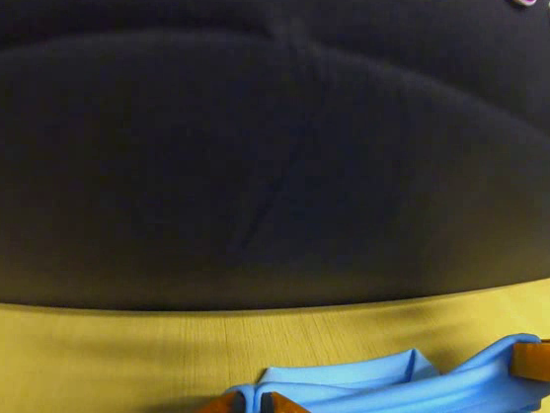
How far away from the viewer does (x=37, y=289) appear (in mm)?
191

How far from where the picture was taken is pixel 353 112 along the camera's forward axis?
0.130m

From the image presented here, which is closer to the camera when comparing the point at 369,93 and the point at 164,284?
the point at 369,93

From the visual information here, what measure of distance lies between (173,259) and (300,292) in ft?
0.361

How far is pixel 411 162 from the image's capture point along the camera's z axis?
15.4cm

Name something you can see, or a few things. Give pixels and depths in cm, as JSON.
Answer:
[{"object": "black cloth wall", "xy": [218, 138], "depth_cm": 13.0}, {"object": "pale wood-grain counter", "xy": [70, 366], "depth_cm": 17.6}]

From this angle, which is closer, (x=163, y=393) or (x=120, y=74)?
(x=120, y=74)

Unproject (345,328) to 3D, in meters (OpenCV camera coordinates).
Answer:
(0.064, 0.121, 0.257)

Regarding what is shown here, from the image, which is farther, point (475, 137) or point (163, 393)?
point (163, 393)

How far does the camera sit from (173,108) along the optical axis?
4.57 inches

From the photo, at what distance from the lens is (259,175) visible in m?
0.148

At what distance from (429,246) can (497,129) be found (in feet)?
0.373

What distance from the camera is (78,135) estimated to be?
11.3cm

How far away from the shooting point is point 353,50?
11.0 centimetres

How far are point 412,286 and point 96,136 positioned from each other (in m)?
0.277

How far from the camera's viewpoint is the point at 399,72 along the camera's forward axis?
0.389ft

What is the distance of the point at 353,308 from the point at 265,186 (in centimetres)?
19.3

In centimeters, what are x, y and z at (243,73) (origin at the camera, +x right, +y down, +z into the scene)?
(-1.1, -5.9, 11.2)
